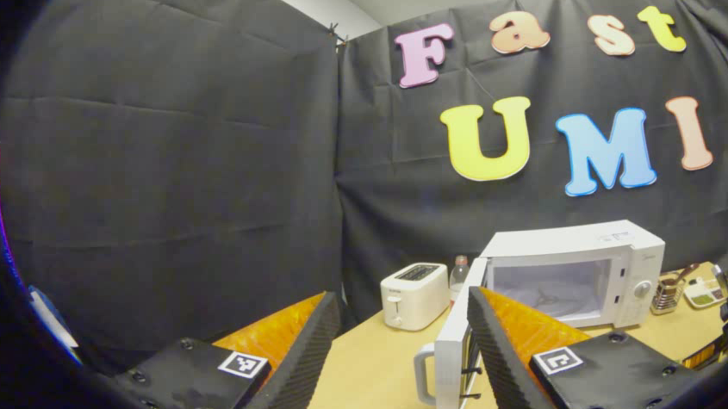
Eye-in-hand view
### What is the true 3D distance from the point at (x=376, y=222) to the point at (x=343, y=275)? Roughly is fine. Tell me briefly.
Roughly 35cm in a straight line.

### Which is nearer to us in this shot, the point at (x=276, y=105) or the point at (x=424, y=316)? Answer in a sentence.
The closer one is the point at (x=424, y=316).

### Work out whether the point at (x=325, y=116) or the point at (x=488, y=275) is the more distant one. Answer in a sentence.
That would be the point at (x=325, y=116).

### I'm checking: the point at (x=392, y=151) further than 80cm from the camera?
Yes

